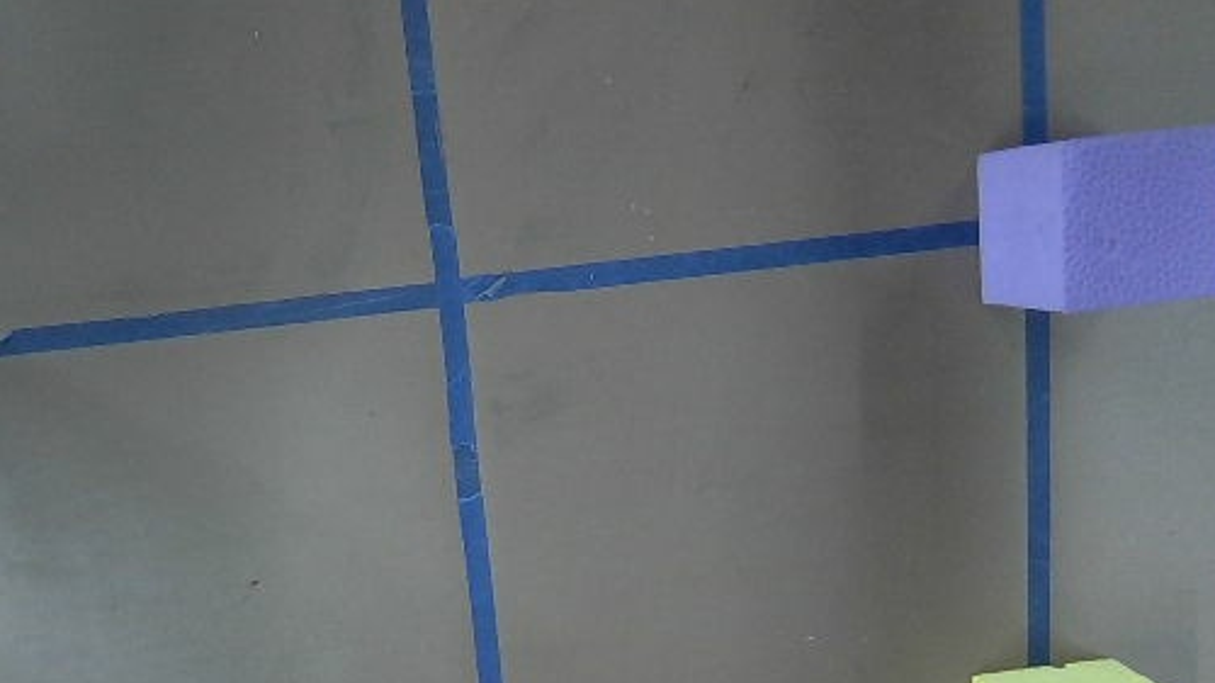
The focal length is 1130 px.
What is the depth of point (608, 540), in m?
0.472
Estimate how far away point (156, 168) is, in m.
0.438
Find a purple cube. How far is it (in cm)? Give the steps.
Location: (1116, 222)
Edge pixels: (1099, 136), (1116, 308)
Size in the image = √((1116 - 1099)² + (308 - 136)²) = 173 px
Real size ≈ 5.9 cm
Distance from the camera = focal length × real size / size in the image = 1130 × 5.9 / 173 = 38.5 cm
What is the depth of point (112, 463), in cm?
46.0
